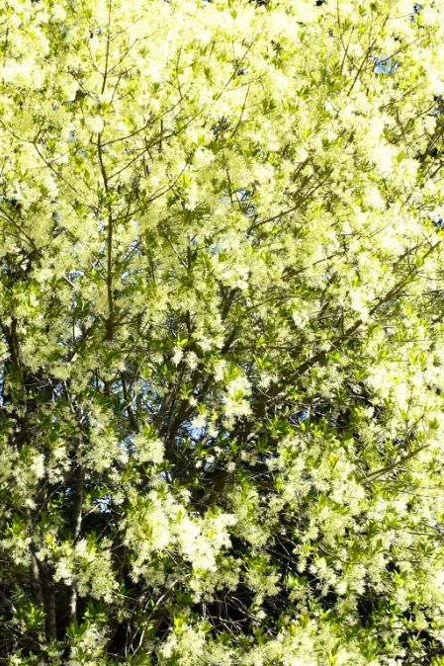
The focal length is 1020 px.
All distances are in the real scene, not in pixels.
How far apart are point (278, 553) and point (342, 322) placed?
1.47m

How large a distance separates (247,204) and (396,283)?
0.90 meters

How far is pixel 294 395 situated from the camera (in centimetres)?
553

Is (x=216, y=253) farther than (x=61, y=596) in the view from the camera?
No

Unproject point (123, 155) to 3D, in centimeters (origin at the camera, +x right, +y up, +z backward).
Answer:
(-50, 90, -515)

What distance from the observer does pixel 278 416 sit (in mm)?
5498

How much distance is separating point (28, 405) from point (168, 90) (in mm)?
2052

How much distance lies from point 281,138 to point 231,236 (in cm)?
64

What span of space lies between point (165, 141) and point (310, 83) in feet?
3.30

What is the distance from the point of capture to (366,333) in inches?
209

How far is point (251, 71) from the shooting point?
536 cm

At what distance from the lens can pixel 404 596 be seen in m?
5.02

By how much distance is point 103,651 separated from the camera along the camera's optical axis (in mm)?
4970

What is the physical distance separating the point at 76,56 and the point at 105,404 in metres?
1.68

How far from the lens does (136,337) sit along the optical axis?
5.49 meters

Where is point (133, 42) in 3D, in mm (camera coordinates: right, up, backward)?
(-417, 1369, -4821)

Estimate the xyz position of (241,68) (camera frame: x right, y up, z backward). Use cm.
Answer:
(10, 137, -533)

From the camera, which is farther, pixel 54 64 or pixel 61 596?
pixel 61 596

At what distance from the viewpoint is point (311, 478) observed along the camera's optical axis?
518 centimetres

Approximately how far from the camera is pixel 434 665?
16.1 ft
